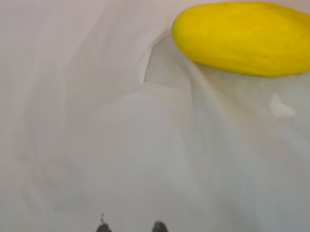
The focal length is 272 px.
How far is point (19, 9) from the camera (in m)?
0.33
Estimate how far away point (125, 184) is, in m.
0.19
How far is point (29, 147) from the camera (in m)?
0.21
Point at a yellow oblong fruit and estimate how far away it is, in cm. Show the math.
Position in the image: (250, 38)
Edges: (249, 74), (257, 2)
Size in pixels = sqrt((257 - 249)^2 + (74 - 2)^2) = 72 px
Actual size: about 5.2 cm
Distance = focal length * actual size / size in pixels = 272 * 5.2 / 72 = 19.6 cm
